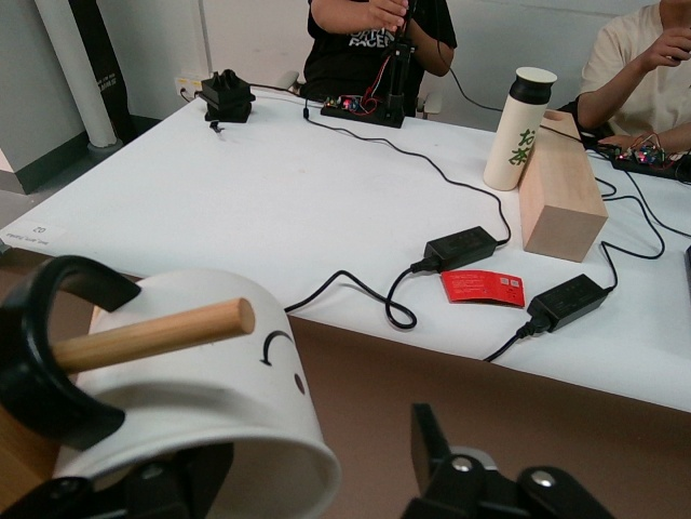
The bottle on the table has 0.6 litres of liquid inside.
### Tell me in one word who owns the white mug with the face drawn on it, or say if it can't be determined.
Unknown

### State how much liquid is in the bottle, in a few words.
0.6 litres

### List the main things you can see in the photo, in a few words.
White mug, bottle, wooden block, power adapters, cables, red packet, table, people

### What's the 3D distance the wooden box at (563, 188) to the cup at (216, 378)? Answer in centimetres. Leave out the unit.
66.7

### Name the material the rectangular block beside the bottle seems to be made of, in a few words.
It looks like wood

